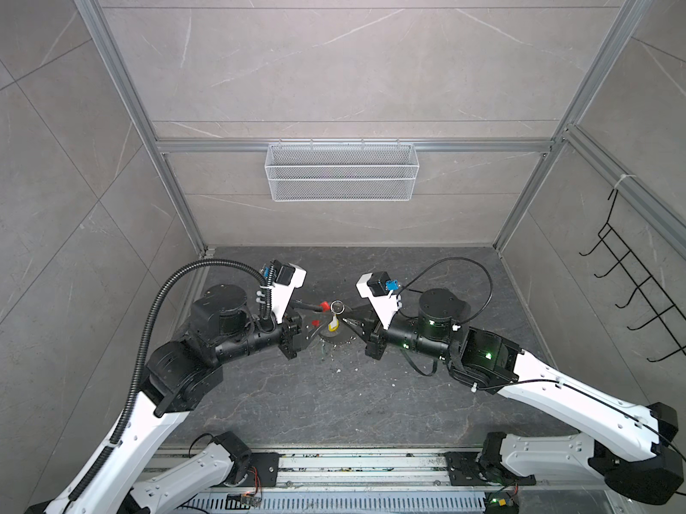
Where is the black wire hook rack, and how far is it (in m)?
(666, 312), 0.639 m
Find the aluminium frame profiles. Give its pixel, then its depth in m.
(670, 207), 0.640 m
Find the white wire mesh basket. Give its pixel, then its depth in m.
(385, 175), 0.900 m
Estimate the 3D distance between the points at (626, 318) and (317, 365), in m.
0.78
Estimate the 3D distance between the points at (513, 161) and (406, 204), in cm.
35.4
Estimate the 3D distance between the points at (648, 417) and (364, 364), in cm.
61.7
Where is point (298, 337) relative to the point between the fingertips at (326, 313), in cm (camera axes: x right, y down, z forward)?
-4.2, 2.9, -7.0
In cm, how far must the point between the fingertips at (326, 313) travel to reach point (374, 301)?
10.5
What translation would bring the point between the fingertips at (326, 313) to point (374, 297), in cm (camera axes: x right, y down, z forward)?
8.0, -3.5, -6.7
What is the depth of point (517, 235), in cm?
119.3
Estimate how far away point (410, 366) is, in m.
0.56
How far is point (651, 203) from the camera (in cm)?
65.4
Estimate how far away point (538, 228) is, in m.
1.05
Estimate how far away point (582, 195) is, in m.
0.87
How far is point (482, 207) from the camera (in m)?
1.12
